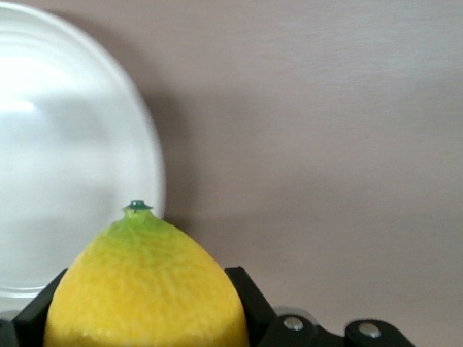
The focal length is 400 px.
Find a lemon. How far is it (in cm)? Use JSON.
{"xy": [144, 307], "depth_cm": 9.8}
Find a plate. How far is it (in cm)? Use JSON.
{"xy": [3, 139], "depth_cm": 24.0}
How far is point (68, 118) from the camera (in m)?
0.23
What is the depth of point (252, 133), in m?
0.23
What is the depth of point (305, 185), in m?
0.23
